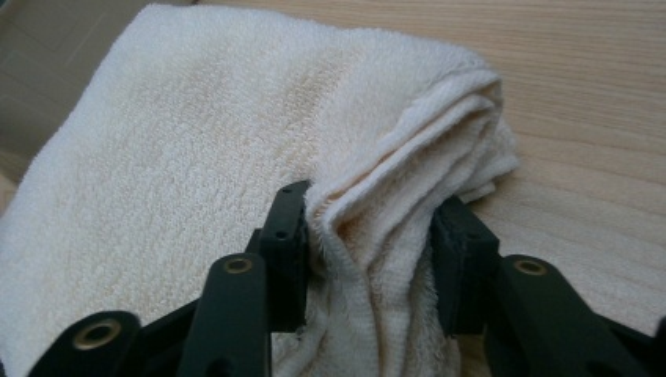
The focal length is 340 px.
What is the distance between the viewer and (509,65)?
0.125 m

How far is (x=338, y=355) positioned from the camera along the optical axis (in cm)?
8.3

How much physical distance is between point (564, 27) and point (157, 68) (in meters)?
0.145

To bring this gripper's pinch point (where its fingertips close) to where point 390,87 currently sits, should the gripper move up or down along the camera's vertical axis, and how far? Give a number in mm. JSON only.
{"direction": "up", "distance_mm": 33}

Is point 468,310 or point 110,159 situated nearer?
point 468,310

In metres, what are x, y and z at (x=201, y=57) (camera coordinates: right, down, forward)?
(-0.039, -0.040, 0.102)

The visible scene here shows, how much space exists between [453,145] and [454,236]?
0.023m

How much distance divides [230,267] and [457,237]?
0.047 meters

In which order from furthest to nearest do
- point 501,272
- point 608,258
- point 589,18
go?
point 589,18, point 608,258, point 501,272

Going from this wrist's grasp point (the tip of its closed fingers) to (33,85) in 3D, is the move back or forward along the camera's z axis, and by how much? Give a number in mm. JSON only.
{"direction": "forward", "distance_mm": 64}

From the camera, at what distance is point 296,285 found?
73 millimetres

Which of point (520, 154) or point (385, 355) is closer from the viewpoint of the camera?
point (385, 355)

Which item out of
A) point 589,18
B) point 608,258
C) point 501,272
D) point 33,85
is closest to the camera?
point 501,272

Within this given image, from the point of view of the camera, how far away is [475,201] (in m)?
0.100

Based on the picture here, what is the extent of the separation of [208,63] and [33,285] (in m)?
0.089

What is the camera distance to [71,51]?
18.5cm

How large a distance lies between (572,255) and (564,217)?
0.036 feet

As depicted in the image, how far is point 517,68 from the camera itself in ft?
0.402

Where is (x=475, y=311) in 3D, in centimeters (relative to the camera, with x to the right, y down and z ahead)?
(3.0, 2.6, 7.2)

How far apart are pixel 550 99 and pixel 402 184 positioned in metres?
0.072

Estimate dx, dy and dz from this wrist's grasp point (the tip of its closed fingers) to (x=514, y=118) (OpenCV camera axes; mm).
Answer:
(54, -33, 4)

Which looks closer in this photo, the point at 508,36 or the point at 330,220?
the point at 330,220

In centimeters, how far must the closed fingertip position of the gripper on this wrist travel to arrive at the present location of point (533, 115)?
6.8

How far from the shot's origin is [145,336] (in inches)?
2.31

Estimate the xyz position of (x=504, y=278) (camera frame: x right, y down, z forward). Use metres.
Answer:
(0.033, 0.017, 0.065)

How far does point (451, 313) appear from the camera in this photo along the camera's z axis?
0.242 ft

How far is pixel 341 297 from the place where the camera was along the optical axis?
81mm
